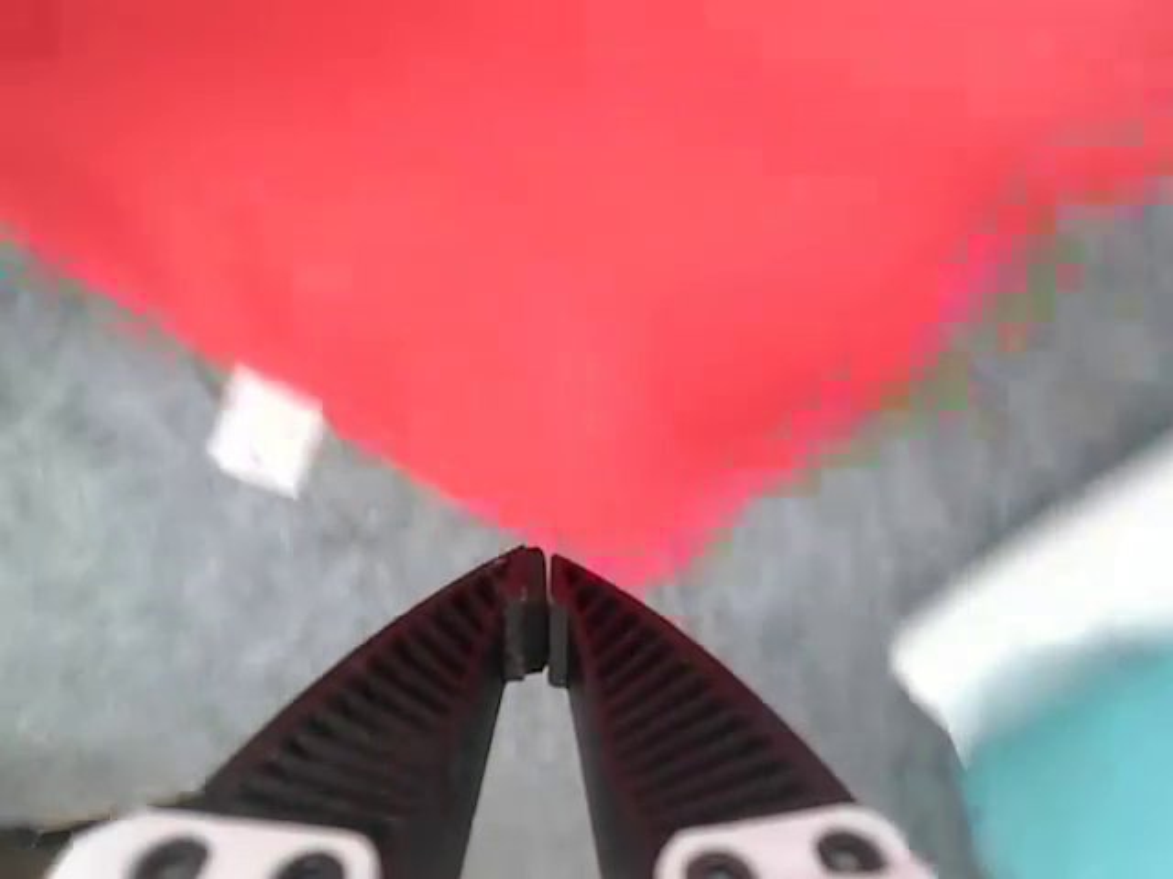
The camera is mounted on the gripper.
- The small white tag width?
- about 22 mm
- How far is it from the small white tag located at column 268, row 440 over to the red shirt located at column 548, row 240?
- about 77 mm
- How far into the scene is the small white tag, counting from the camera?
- about 185 mm
